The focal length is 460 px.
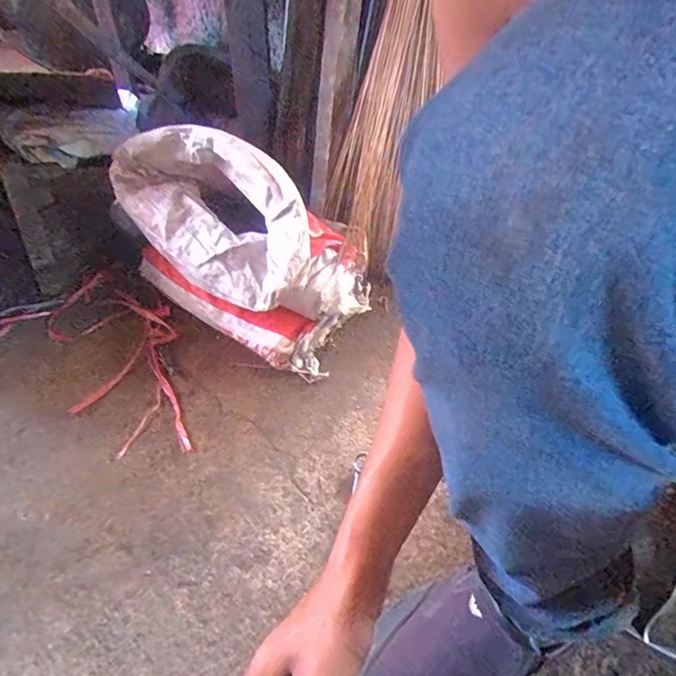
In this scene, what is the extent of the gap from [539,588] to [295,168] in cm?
82.8

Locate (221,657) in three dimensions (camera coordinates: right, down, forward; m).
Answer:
(-0.113, 0.310, 0.443)

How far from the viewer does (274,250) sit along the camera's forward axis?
615 millimetres

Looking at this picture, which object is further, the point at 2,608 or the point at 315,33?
the point at 315,33

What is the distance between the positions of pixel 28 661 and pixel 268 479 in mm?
283

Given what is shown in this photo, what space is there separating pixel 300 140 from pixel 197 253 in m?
0.395

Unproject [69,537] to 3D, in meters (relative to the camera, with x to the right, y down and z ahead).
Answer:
(-0.307, 0.228, 0.520)

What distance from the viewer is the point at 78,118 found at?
81.9cm

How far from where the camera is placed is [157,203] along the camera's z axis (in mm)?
677

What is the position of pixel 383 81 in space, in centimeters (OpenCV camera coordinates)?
(7.7, -43.2, 76.7)

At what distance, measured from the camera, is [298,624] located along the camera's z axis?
293mm

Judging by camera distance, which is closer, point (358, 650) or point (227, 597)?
point (358, 650)

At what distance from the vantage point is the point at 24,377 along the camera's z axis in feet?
2.200

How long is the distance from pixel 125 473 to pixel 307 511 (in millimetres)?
237

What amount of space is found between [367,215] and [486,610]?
24.36 inches

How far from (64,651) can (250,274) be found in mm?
465

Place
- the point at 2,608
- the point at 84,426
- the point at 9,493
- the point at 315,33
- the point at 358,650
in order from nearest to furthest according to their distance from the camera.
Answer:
1. the point at 358,650
2. the point at 2,608
3. the point at 9,493
4. the point at 84,426
5. the point at 315,33

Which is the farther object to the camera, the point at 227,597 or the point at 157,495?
the point at 157,495

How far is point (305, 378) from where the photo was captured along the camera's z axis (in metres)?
0.685

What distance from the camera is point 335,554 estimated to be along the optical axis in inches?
12.09

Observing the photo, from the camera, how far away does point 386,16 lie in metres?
0.741

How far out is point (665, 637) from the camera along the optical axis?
17.37 inches

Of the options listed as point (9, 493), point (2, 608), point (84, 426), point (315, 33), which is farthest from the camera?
point (315, 33)
